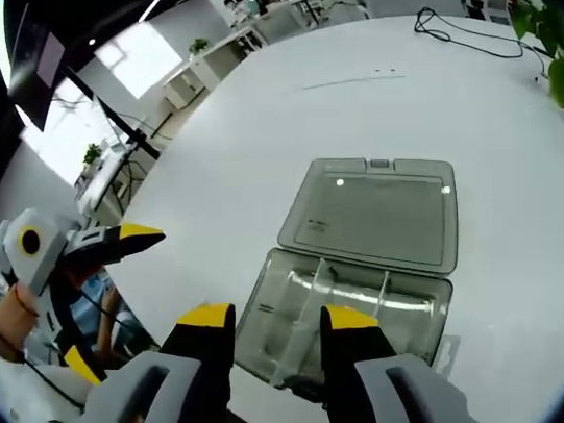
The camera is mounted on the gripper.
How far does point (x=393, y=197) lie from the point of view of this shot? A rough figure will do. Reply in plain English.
The camera is 0.19 m from point (x=393, y=197).

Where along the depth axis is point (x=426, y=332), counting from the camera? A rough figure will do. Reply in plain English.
About 0.13 m from the camera.

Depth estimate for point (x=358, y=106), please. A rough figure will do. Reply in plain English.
I'd say 0.32 m.

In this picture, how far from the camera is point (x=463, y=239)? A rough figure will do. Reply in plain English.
The camera is 0.16 m from point (x=463, y=239).

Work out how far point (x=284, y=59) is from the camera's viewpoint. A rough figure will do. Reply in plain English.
I'd estimate 0.64 m.

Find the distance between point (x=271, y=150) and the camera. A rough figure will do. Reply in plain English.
Close to 0.36 m.

